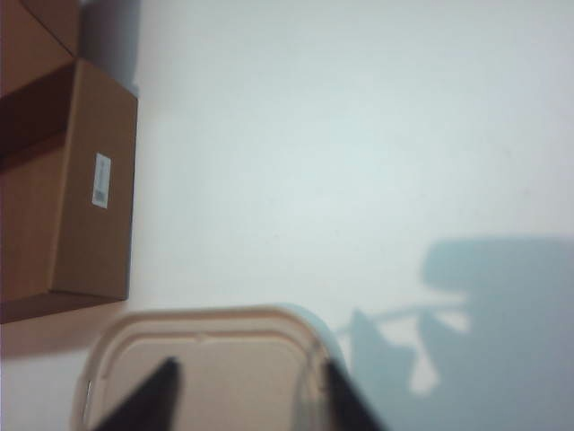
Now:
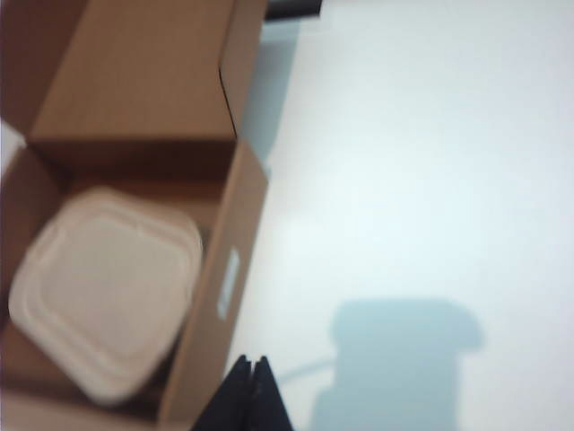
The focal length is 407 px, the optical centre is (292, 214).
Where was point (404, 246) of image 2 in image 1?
[241, 105]
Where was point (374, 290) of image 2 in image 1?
[224, 148]
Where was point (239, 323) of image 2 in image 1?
[133, 216]
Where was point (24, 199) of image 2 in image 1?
out of view
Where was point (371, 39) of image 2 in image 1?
out of view
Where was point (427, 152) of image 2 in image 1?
[249, 23]
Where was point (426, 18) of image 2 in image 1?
out of view
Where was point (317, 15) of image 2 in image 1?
out of view
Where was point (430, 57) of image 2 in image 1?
out of view
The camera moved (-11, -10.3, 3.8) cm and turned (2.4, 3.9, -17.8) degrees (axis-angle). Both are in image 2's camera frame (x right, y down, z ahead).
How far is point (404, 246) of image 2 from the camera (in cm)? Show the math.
Match in image 1: (241, 105)
Lens distortion: small
Corrected for the turn = (241, 105) rotated by (-2.4, -3.9, 17.8) degrees = (247, 107)
Disparity in x = 247 - 404 = -157 px
Pixels from centre = 247 - 292 = -45 px
Depth = (focal length * move right - pixels from centre * move ahead) / disparity = (407 * (-11) - (-45) * 3.8) / (-157) = (-4477 - (-171)) / (-157) = -4306 / (-157) = 27.4 cm
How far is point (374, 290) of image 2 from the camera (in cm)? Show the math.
Match in image 1: (224, 148)
Lens distortion: small
Corrected for the turn = (224, 148) rotated by (-2.4, -3.9, 17.8) degrees = (217, 142)
Disparity in x = 217 - 374 = -157 px
Pixels from centre = 217 - 292 = -75 px
Depth = (focal length * move right - pixels from centre * move ahead) / disparity = (407 * (-11) - (-75) * 3.8) / (-157) = (-4477 - (-285)) / (-157) = -4192 / (-157) = 26.7 cm
